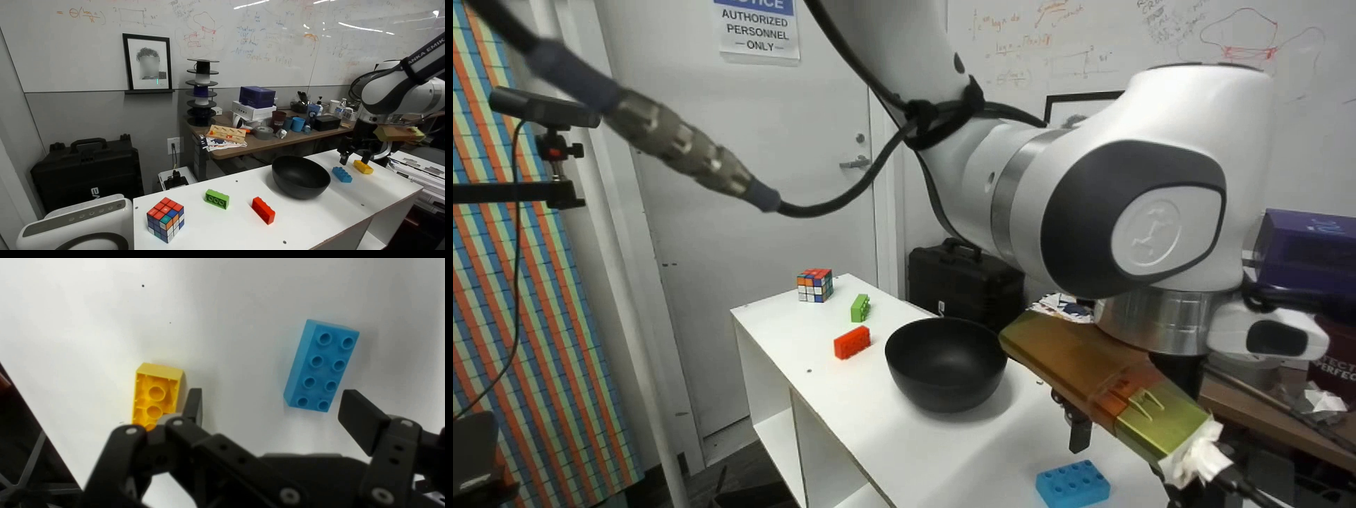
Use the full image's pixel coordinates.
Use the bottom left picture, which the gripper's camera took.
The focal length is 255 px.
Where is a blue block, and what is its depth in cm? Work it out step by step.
Pixel: (322, 369)
Edge pixels: (306, 409), (333, 325)
Apparent size = sqrt((333 - 306)**2 + (409 - 325)**2) = 88 px
Physical size ~ 6.1 cm
Distance from the camera = focal length * physical size / apparent size = 255 * 6.1 / 88 = 17.7 cm
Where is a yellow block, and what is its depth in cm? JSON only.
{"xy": [158, 394], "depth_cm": 19.0}
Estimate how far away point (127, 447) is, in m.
0.096
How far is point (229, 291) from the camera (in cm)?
17.9
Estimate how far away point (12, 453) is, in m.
1.224
